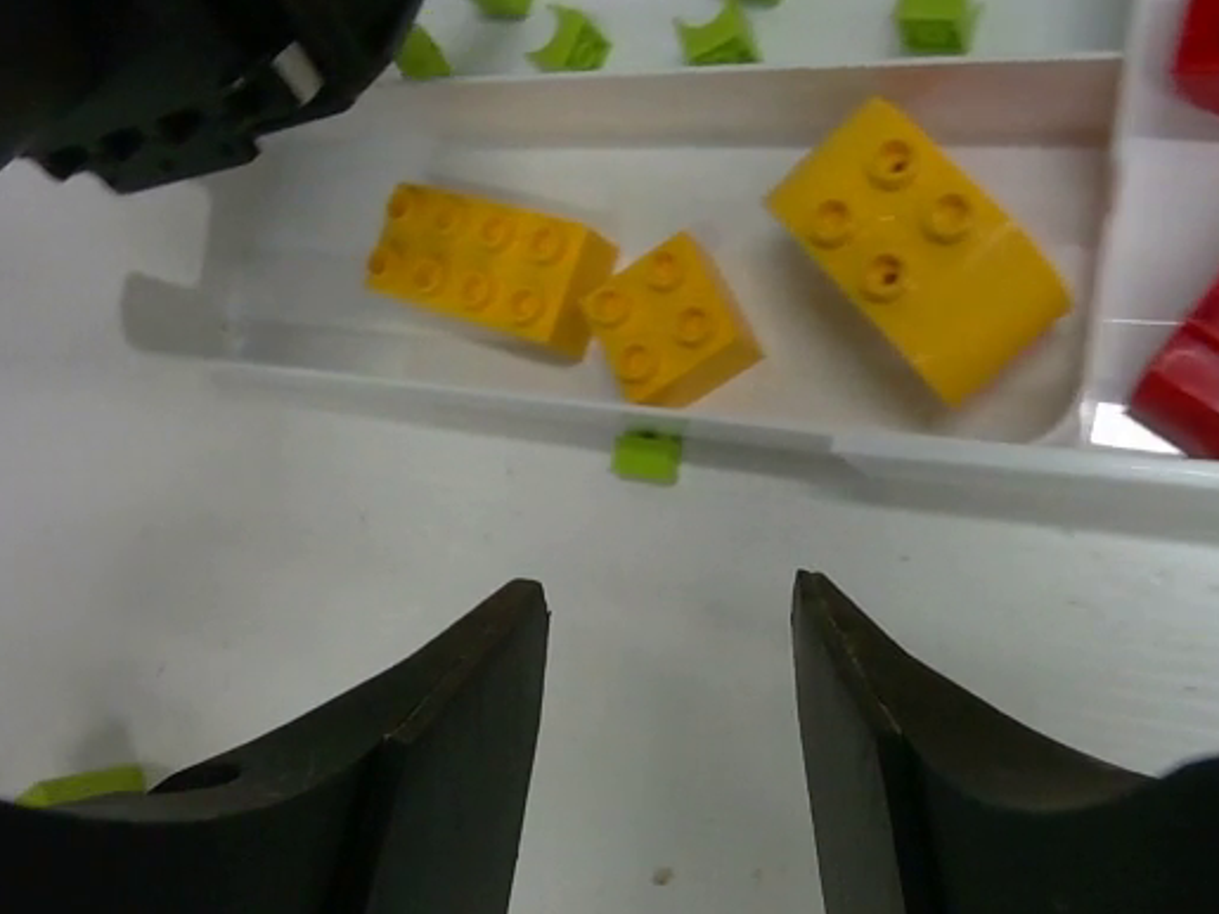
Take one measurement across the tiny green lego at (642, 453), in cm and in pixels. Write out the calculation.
Physical size ≈ 1.8 cm
Opposite edges: (614, 449), (682, 459)
Size in the image = √((682 - 614)² + (459 - 449)²) = 69 px
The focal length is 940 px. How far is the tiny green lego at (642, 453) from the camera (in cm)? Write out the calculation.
Distance = focal length × physical size / size in the image = 940 × 1.8 / 69 = 24.5 cm
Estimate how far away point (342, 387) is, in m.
0.281
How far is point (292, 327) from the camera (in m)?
0.290
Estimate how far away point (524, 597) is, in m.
0.136
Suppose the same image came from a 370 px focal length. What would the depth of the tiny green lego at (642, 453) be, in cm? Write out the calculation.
Distance = focal length × physical size / size in the image = 370 × 1.8 / 69 = 9.7 cm
